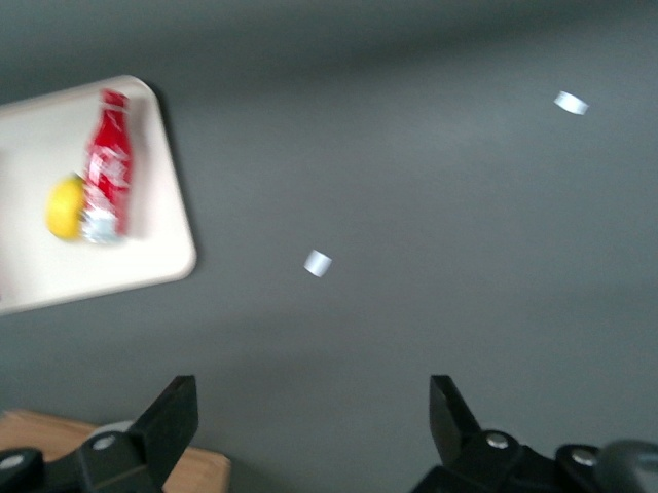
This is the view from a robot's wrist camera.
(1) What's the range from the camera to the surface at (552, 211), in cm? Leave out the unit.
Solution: 50.5
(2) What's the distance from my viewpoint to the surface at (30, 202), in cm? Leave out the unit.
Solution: 53.4
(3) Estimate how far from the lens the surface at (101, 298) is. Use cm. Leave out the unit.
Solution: 54.7
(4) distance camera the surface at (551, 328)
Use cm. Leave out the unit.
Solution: 52.2
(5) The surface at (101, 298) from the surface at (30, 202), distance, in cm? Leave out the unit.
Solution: 16.0
